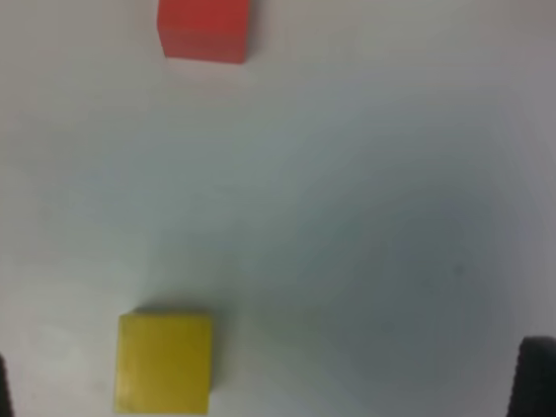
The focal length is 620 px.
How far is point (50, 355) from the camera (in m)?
0.30
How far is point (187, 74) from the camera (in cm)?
31.8
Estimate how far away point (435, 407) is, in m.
0.30
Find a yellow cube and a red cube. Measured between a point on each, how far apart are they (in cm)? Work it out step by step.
Yellow cube: pixel (163, 363), depth ≈ 26.6 cm
Red cube: pixel (206, 20), depth ≈ 27.6 cm
Difference across the image ≈ 15.2 cm
Depth difference = 27.6 − 26.6 = 1.0 cm
Total distance = √(difference across the image² + depth difference²) = √(15.2² + 1.0²) = 15.2 cm
